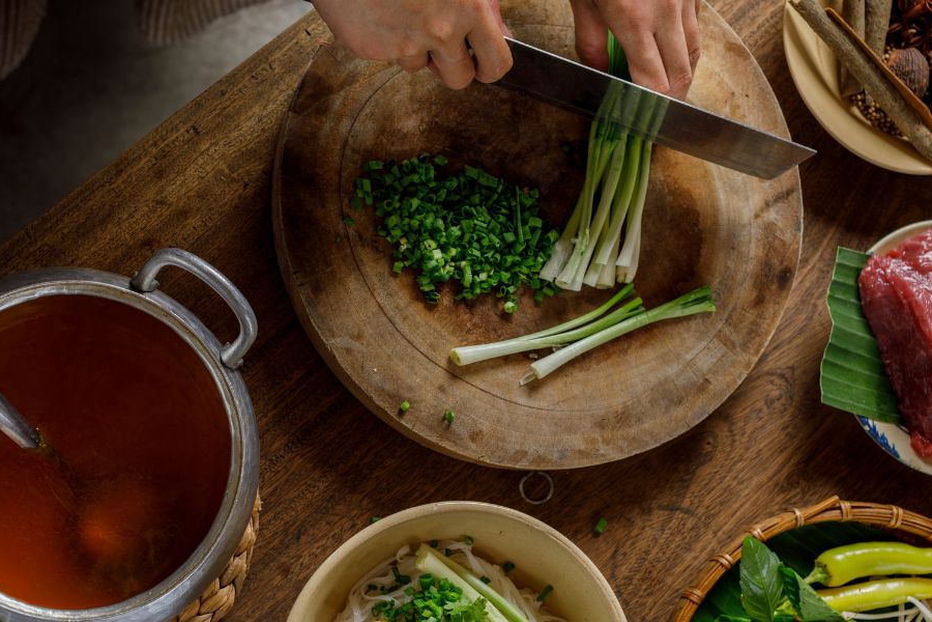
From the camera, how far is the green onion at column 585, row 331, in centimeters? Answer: 91.2 cm
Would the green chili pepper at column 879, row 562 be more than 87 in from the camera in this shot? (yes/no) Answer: no
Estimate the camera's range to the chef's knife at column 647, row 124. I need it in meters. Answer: 0.914 m
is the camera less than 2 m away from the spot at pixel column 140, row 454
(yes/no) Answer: yes
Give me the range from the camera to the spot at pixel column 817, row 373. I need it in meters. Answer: 0.977 m
